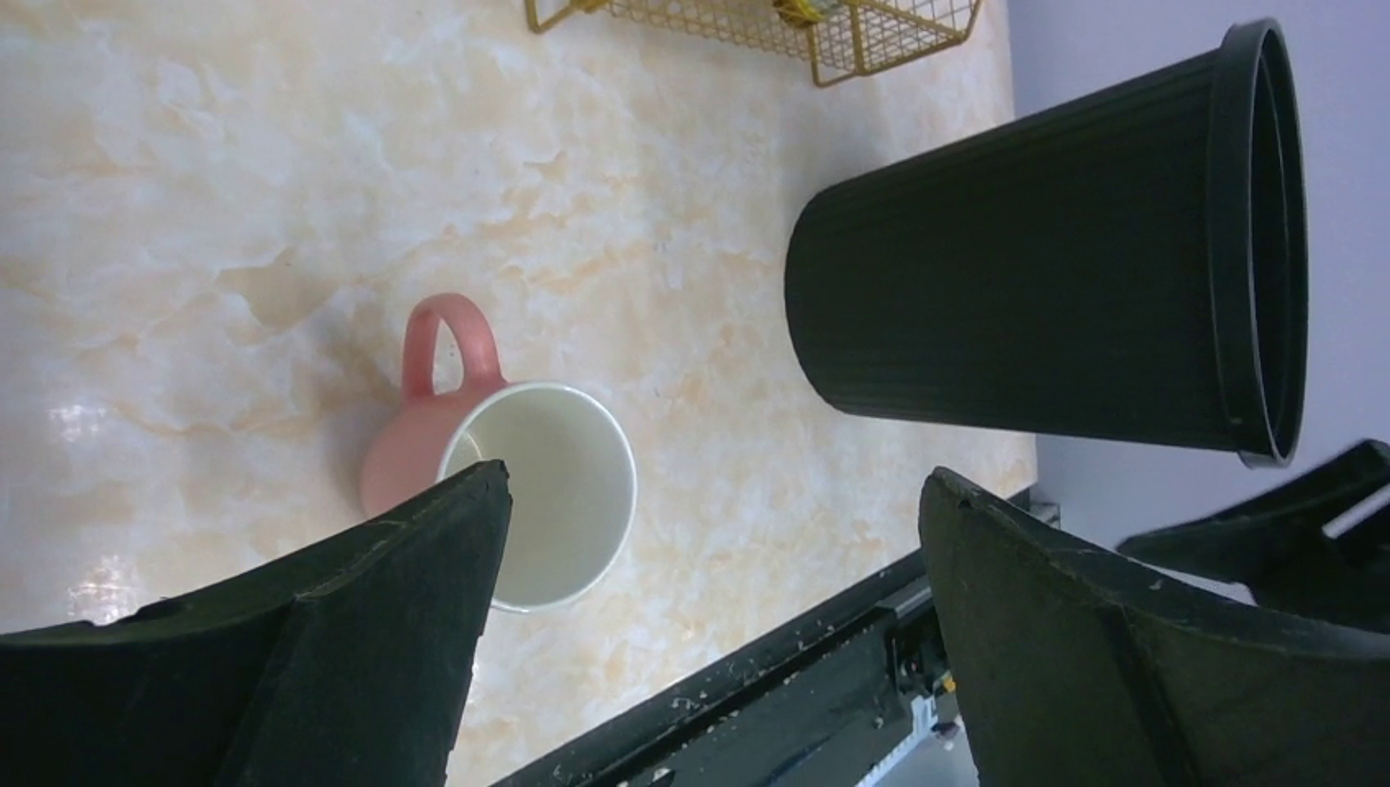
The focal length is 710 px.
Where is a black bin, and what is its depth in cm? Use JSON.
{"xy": [1049, 277], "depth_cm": 37.0}
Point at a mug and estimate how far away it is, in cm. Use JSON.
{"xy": [533, 425], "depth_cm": 29.1}
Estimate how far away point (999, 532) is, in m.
0.107
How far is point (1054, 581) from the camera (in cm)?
8.9
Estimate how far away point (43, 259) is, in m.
0.233
